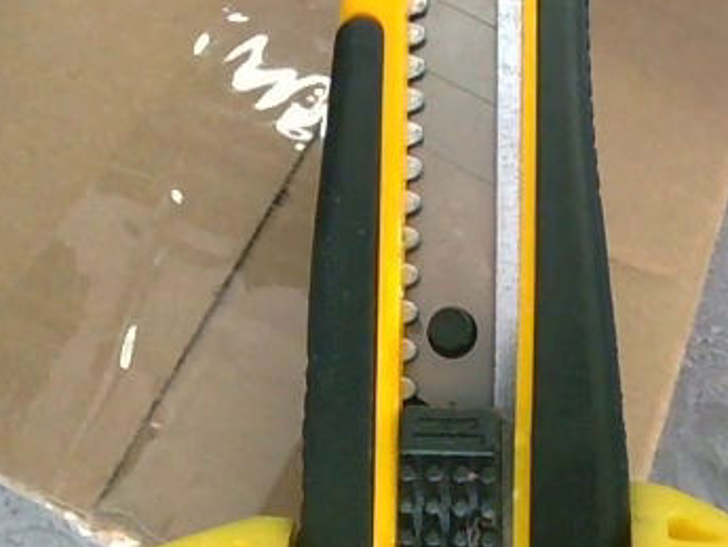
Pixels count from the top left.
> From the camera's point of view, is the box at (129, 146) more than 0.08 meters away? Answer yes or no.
yes
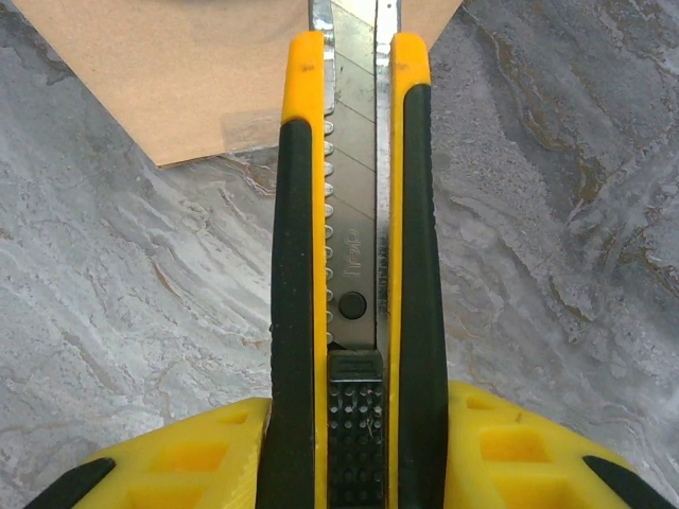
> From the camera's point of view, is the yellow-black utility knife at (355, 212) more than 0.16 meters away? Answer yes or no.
no
